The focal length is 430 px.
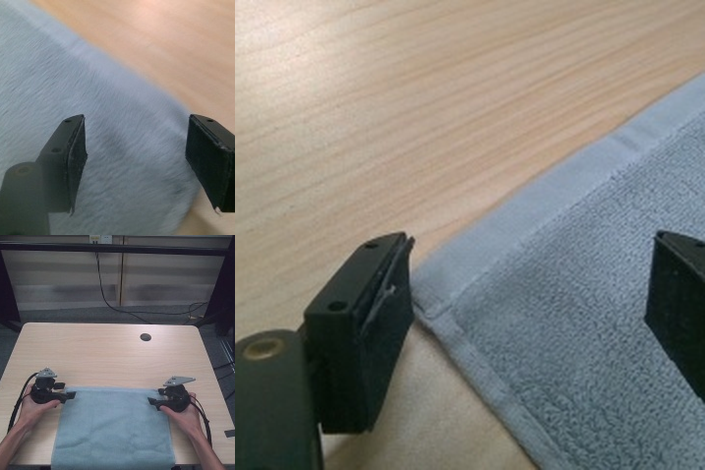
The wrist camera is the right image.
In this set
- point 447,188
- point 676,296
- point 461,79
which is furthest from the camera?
point 461,79

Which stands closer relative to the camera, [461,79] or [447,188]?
[447,188]

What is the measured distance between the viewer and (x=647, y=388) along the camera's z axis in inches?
3.85

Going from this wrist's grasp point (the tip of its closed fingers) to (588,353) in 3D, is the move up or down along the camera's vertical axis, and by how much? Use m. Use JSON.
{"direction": "down", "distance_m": 0.025}

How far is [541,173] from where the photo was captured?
15.6cm

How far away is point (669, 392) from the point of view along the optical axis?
9.7cm

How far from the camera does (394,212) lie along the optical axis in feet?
0.452

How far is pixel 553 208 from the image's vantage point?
14.6 centimetres

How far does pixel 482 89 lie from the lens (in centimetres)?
17.4

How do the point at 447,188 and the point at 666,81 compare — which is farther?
the point at 666,81

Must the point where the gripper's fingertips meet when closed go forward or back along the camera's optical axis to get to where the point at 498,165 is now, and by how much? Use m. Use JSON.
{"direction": "forward", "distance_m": 0.042}

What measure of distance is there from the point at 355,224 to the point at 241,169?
40 millimetres

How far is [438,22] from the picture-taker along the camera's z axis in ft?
0.626

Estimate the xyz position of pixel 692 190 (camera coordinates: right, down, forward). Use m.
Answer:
(0.086, -0.017, 0.159)

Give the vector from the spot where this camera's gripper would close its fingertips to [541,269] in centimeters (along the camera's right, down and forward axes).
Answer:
(0.7, 0.3, 1.9)

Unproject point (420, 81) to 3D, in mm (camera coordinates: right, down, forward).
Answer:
(-20, -61, 170)

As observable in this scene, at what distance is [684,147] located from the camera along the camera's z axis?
0.171 metres

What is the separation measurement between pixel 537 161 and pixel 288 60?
0.334 ft

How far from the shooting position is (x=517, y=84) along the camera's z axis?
0.179m

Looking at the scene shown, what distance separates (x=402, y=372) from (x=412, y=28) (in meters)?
0.146

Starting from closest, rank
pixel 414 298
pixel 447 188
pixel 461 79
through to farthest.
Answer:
pixel 414 298 < pixel 447 188 < pixel 461 79

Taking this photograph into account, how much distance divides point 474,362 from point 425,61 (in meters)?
0.124

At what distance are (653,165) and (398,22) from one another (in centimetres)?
12.4

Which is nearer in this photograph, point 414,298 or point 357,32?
point 414,298

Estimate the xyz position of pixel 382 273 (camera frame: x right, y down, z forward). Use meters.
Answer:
(-0.017, 0.007, 0.084)

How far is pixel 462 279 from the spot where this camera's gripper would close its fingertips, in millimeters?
23

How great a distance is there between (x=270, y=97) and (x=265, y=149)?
0.024 metres
